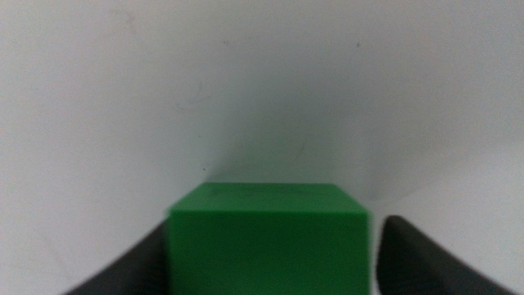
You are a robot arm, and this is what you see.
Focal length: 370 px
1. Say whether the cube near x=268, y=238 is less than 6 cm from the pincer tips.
yep
